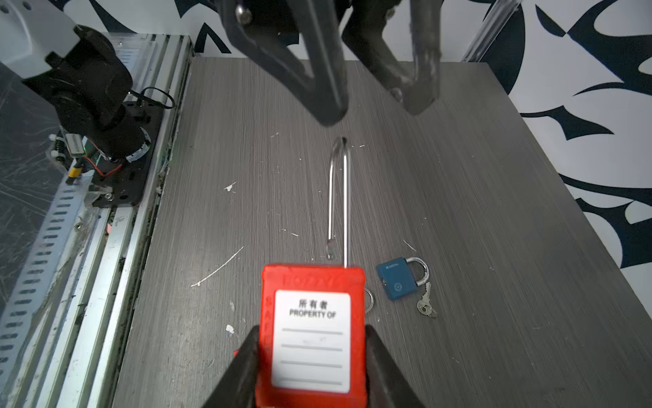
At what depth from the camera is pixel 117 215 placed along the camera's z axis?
0.331 metres

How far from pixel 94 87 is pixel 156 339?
0.923 feet

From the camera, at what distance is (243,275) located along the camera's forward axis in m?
0.310

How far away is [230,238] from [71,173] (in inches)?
9.08

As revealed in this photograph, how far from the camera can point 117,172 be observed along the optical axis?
0.347m

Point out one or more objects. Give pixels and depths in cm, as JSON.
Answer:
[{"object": "key", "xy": [424, 307], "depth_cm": 30.8}, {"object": "red padlock", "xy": [312, 336], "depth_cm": 8.1}]

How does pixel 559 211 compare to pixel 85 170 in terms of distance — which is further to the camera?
pixel 559 211

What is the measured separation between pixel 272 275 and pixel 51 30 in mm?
343

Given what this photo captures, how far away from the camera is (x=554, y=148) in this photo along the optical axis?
0.456 m

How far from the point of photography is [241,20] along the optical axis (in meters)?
0.104

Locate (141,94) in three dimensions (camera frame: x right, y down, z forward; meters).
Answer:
(-0.319, -0.197, 0.431)

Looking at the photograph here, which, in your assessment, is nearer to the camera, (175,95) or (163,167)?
(163,167)

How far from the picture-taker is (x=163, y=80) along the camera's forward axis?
17.91 inches

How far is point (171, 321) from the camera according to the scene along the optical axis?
0.280 m

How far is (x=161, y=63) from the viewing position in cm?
47.9

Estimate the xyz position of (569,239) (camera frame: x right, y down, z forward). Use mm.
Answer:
(426, 52, 375)

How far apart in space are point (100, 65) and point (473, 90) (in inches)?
26.89
